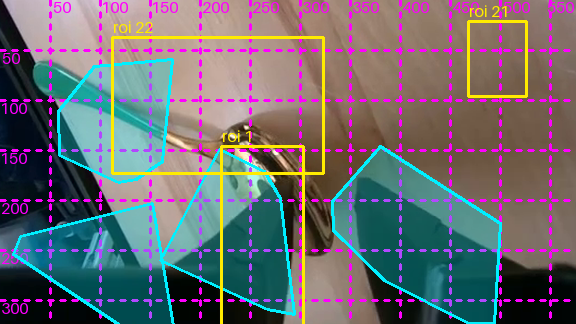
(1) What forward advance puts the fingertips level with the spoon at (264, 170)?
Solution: 0.6 inches
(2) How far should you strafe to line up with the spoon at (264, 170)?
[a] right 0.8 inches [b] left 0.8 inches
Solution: [b] left 0.8 inches
